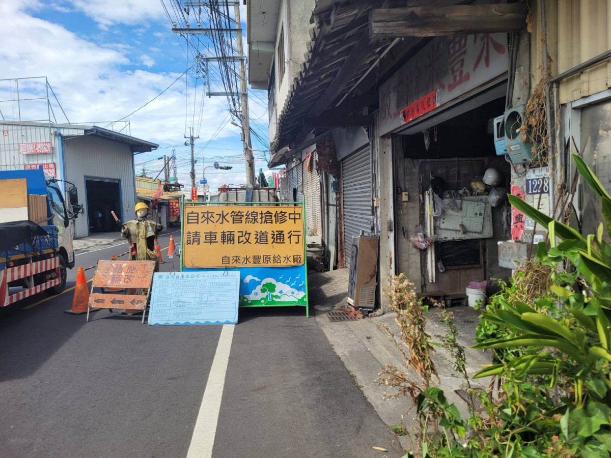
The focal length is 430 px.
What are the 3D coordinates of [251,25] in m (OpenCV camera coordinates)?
(-1.98, -7.50, 15.97)

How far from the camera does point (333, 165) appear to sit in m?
10.7

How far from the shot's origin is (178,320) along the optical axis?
6570 mm

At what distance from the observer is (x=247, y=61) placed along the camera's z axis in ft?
65.3

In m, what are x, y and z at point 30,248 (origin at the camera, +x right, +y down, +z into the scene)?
(-4.80, 0.33, 7.57)

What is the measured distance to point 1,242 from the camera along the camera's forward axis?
6508mm

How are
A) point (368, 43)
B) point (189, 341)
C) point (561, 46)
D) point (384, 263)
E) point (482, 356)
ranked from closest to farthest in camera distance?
1. point (561, 46)
2. point (368, 43)
3. point (482, 356)
4. point (189, 341)
5. point (384, 263)

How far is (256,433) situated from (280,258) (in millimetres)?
3988

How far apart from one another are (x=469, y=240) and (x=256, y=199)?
9.23 metres

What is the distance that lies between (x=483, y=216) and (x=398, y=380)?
519 centimetres

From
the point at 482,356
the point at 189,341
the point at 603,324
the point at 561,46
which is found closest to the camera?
the point at 603,324

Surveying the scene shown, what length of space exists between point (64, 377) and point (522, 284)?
4537 mm

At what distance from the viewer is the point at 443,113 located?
211 inches

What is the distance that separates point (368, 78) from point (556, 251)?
5254mm

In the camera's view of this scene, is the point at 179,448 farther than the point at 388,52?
No

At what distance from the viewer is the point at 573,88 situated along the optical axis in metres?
2.94

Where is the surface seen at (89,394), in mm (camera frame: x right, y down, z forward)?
(-2076, 1591, 4168)

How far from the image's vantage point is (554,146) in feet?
10.2

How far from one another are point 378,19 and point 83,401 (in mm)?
4226

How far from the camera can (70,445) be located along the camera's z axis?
3.28 metres

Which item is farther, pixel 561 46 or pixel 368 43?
pixel 368 43

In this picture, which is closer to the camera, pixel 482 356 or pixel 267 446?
pixel 267 446

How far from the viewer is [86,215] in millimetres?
25953
